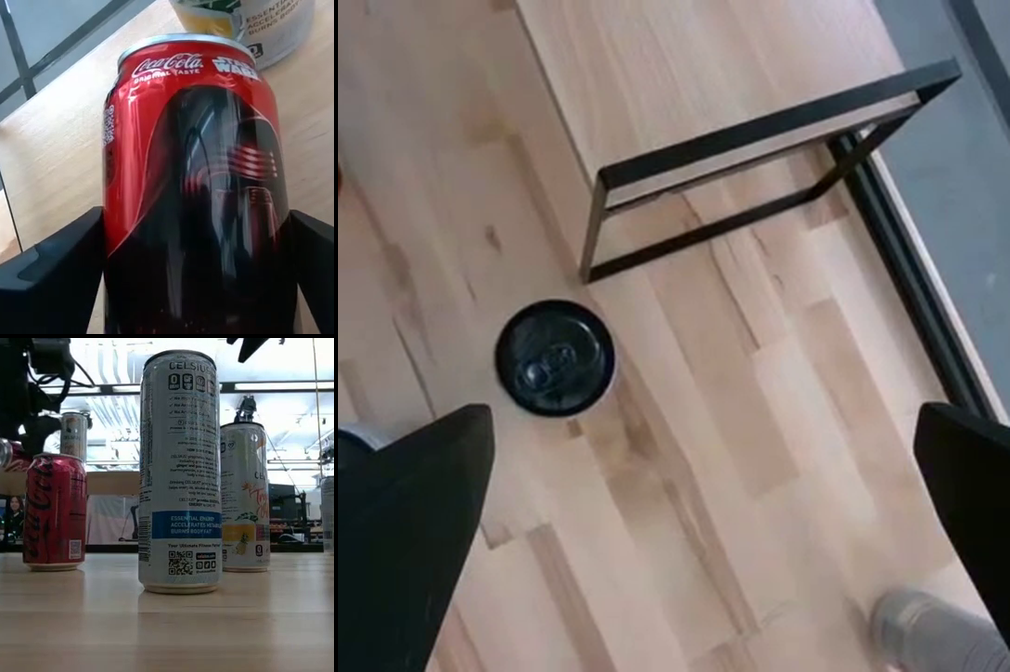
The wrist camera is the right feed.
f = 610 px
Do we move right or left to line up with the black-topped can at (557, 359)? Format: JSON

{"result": "left"}

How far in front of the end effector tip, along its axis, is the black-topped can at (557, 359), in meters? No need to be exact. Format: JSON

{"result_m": 0.16}

